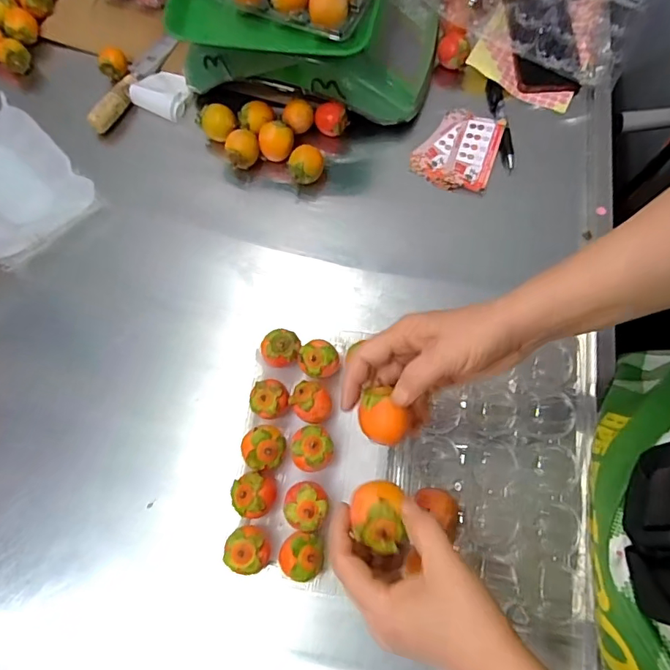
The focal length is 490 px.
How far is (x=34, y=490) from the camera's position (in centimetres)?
46.9

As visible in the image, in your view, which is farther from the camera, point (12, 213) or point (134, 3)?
point (134, 3)

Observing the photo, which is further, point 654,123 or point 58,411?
point 654,123

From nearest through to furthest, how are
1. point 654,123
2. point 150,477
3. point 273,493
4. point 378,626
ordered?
point 378,626 → point 273,493 → point 150,477 → point 654,123

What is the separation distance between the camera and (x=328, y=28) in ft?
1.549

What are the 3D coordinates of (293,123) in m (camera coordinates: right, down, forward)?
(-0.047, -0.242, 0.561)

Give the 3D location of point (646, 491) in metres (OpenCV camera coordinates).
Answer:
(0.200, 0.100, 0.314)

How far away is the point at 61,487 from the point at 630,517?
0.481 metres

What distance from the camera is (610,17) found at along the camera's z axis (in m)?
0.592

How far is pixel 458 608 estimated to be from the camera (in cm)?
28.1

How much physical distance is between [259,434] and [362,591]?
17.5cm

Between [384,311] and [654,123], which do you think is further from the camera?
[654,123]

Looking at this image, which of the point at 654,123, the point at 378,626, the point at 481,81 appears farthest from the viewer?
the point at 654,123

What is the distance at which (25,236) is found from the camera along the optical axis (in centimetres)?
55.0

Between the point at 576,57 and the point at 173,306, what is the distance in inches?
20.83

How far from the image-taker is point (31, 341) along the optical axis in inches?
20.51

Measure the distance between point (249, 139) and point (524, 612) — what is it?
52.5 centimetres

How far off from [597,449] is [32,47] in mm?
811

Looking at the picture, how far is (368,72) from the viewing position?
1.783 ft

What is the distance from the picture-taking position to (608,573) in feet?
1.053

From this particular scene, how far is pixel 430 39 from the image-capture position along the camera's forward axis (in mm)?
593

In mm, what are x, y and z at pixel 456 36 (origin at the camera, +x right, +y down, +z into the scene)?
(145, -354, 581)

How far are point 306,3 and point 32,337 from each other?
0.443 m
